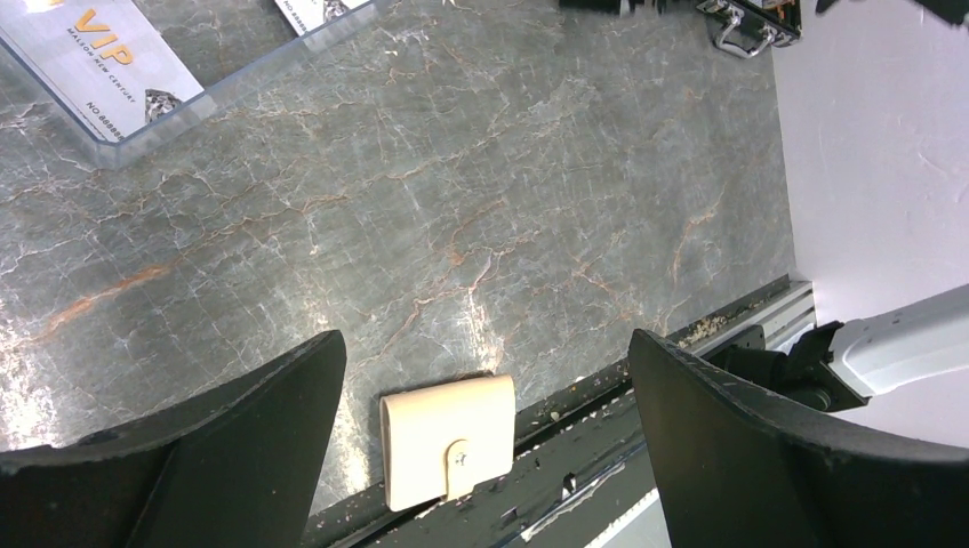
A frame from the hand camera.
In this picture, the tan card holder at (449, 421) is left of the gripper or right? Answer in JSON.
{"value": "left"}

gripper pushed 26 millimeters where it points... still short of the tan card holder? Answer in JSON.
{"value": true}

